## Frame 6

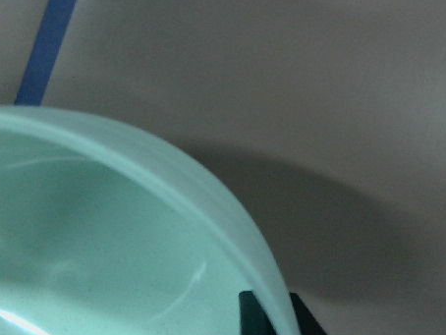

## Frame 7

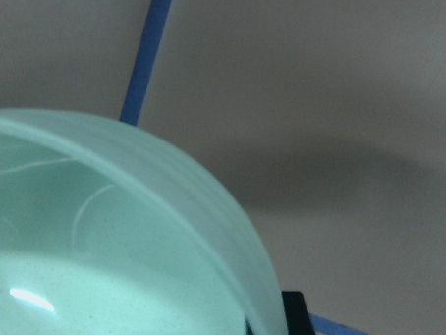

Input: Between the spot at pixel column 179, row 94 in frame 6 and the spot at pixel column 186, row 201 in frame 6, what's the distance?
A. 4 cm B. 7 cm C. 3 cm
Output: A. 4 cm
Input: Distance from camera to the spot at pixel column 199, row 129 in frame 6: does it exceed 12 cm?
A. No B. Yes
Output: B. Yes
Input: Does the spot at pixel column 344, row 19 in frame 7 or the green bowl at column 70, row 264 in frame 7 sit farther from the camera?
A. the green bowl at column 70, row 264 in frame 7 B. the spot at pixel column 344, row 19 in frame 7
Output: B. the spot at pixel column 344, row 19 in frame 7
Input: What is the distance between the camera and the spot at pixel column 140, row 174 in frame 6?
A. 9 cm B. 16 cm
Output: B. 16 cm
